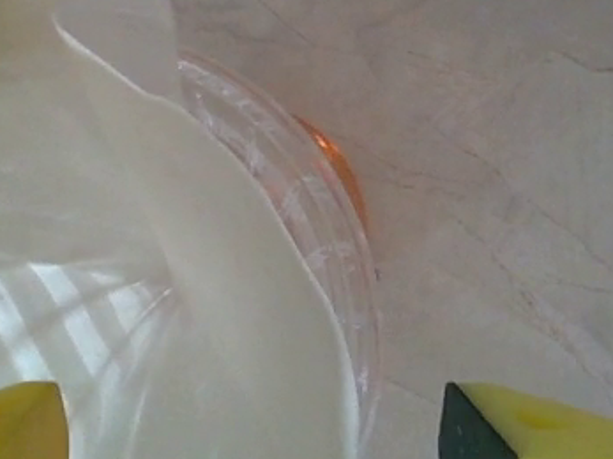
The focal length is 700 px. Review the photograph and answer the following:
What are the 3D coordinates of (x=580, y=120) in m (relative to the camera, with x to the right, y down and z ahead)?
(0.103, -0.042, 0.268)

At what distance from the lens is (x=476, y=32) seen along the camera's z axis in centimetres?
26.8

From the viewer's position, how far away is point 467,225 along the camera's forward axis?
27.5cm

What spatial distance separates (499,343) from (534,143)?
77 millimetres

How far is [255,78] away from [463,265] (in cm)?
11.0

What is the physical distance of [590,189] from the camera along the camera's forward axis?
0.27m

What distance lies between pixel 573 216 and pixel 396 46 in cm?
9.3

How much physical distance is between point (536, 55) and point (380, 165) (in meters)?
0.07

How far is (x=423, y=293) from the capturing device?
278 mm

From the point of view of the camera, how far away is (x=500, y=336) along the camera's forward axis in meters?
0.28

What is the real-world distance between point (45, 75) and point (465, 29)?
198mm

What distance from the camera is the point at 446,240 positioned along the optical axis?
276mm

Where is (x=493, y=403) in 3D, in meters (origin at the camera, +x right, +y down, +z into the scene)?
(0.022, 0.020, 0.086)

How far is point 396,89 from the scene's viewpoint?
27.3cm

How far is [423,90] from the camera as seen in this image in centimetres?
27.2

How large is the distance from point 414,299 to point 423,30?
0.10 m

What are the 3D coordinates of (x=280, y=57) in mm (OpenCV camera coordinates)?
(-11, -69, 275)

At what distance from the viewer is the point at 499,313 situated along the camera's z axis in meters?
0.28
